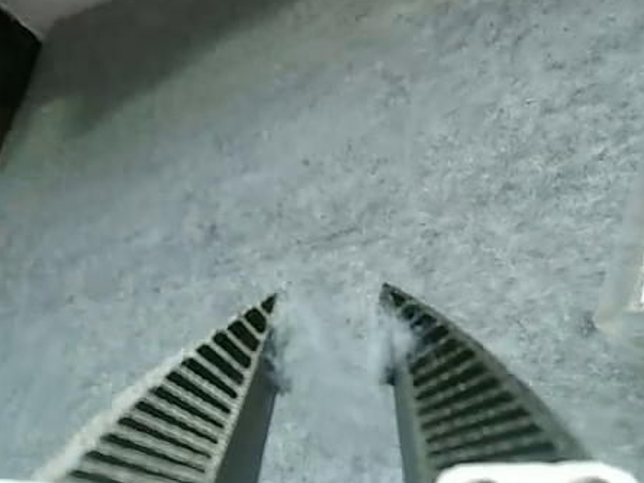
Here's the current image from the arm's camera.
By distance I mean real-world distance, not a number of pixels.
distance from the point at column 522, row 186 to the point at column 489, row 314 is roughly 2in
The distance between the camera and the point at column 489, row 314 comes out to 10in.
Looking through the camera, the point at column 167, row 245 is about 15in away.
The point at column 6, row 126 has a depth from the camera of 23in.
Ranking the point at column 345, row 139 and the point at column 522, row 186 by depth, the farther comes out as the point at column 345, row 139.
